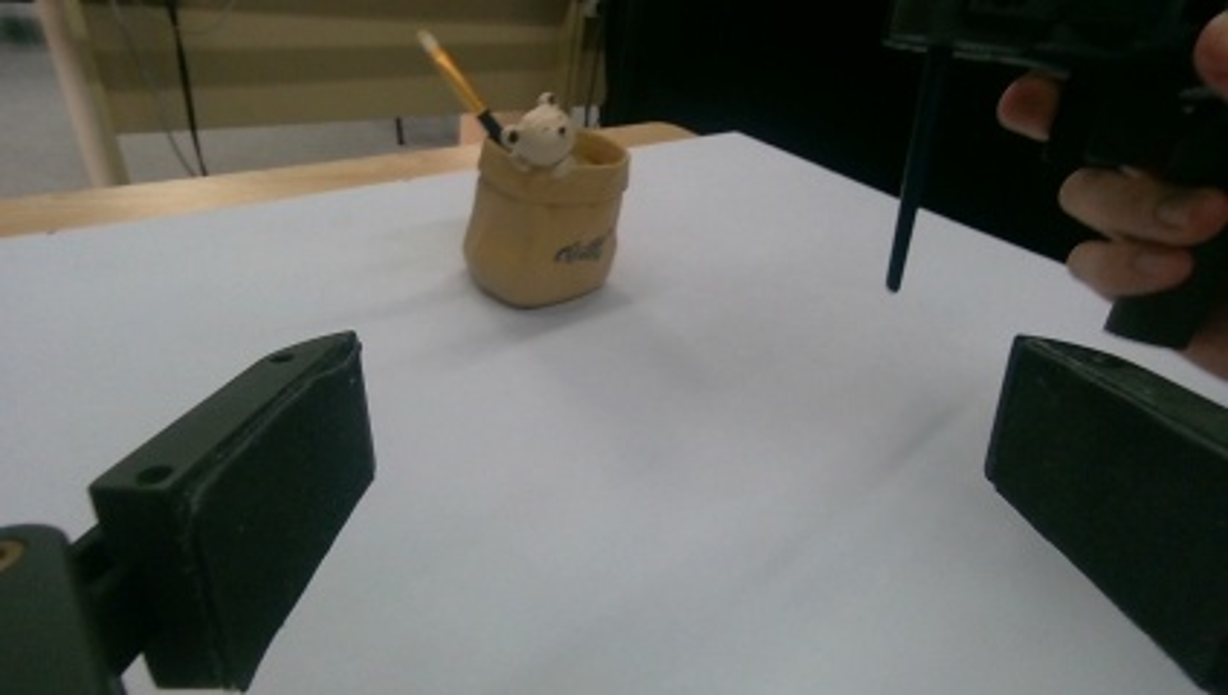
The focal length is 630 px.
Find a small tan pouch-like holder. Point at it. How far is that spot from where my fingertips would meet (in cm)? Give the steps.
Where the fingertips would meet: pixel (669, 358), depth ≈ 11.2 cm
Small tan pouch-like holder: pixel (543, 221), depth ≈ 30.7 cm
Ahead = object depth − fingertip depth = 30.7 − 11.2 = 19.5 cm
Right of the fingertips ≈ -4.4 cm
Down from the fingertips ≈ -6.4 cm
Total distance = √(ahead² + right² + down²) = √(19.5² + (-4.4)² + (-6.4)²) = 21.0 cm
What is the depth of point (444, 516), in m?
0.219
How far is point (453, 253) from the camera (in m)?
0.372
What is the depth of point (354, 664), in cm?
17.3
